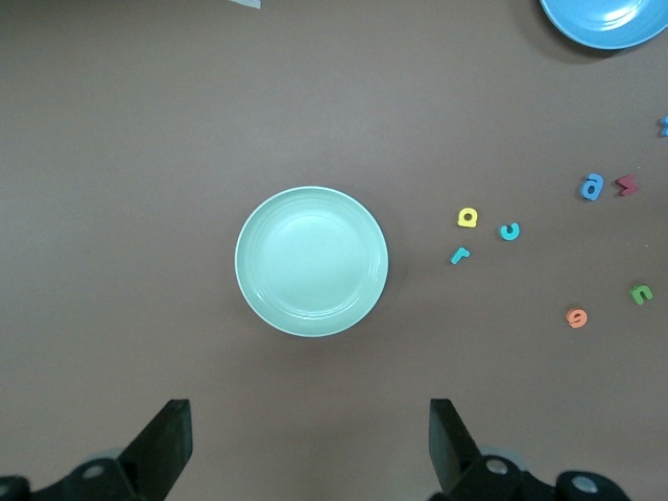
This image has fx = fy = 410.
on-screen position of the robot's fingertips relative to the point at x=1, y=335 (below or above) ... below
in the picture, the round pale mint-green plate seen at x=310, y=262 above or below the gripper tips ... above
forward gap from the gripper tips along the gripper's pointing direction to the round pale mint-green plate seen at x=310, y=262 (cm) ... 38.1
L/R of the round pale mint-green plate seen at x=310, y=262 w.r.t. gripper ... left
